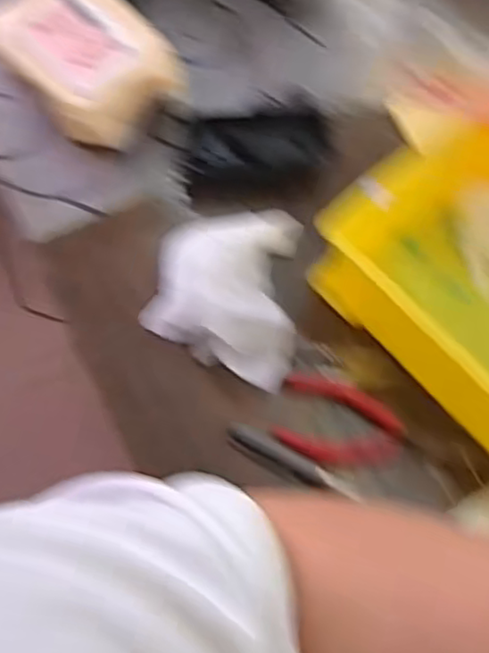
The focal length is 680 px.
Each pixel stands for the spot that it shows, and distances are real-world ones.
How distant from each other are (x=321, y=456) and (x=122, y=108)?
0.28m

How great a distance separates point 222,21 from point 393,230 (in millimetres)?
237

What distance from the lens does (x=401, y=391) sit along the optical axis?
456 mm

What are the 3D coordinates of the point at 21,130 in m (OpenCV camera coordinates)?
(-0.179, -0.157, 0.521)

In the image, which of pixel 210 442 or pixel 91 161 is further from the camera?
pixel 91 161

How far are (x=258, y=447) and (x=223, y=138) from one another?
241mm

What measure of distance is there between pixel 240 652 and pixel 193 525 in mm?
49

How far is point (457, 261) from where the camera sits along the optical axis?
0.50 metres

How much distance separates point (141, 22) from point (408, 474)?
370mm

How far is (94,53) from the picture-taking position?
489mm

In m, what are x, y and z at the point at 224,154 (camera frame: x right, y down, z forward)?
(-0.017, -0.135, 0.530)

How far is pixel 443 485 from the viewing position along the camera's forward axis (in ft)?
1.42

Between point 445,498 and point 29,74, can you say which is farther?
point 29,74

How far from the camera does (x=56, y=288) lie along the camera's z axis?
0.48 metres

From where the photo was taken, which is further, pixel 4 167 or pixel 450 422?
pixel 4 167

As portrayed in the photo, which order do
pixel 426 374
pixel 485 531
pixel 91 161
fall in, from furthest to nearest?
pixel 91 161 > pixel 426 374 > pixel 485 531

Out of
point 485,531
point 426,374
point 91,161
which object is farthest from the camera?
point 91,161

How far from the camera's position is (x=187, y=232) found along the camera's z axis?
0.47 meters

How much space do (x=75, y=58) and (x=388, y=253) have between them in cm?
27.0

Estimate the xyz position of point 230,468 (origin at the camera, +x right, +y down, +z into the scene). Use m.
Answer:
(-0.011, 0.091, 0.450)

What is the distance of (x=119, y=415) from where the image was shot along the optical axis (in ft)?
1.51

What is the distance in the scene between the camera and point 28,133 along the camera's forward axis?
522 mm

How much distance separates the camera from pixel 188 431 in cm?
45.9
